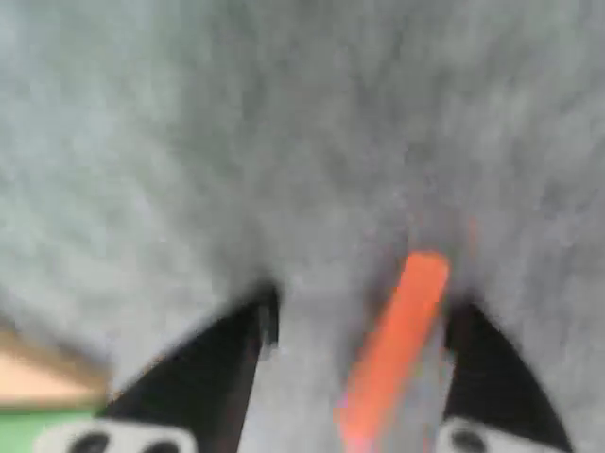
In the actual world, the spot at pixel (195,186) is how far from the spot at pixel (205,414)?
[1] 37.6 centimeters
[2] 4.9 centimeters
[3] 9.6 centimeters
[4] 19.0 centimeters
Answer: [2] 4.9 centimeters
Tell me the distance from the viewpoint to the spot at pixel (232,333).
[1] 5.9 centimeters
[2] 10.3 centimeters
[3] 17.9 centimeters
[4] 31.2 centimeters
Answer: [2] 10.3 centimeters
Which is nearer in depth, the spot at pixel (47,192) or the spot at pixel (554,397)?
[1] the spot at pixel (47,192)
[2] the spot at pixel (554,397)
Answer: [1] the spot at pixel (47,192)
What is the direct line distance between the spot at pixel (554,397) and the spot at pixel (111,327)?
[1] 13.2 centimeters
[2] 6.4 centimeters
[3] 9.2 centimeters
Answer: [1] 13.2 centimeters
Looking at this photo, what's the depth of the spot at pixel (353,241)?
[1] 42.2 centimeters
[2] 10.6 centimeters
[3] 21.2 centimeters
[4] 84.0 centimeters
Answer: [2] 10.6 centimeters
Depth check: which is nearer the camera, the spot at pixel (195,186) or the spot at pixel (111,327)?
[1] the spot at pixel (111,327)
[2] the spot at pixel (195,186)
Answer: [2] the spot at pixel (195,186)
What's the camera's distance to the spot at pixel (205,414)?
[1] 8.1 centimeters
[2] 5.2 centimeters
[3] 3.4 centimeters
Answer: [1] 8.1 centimeters
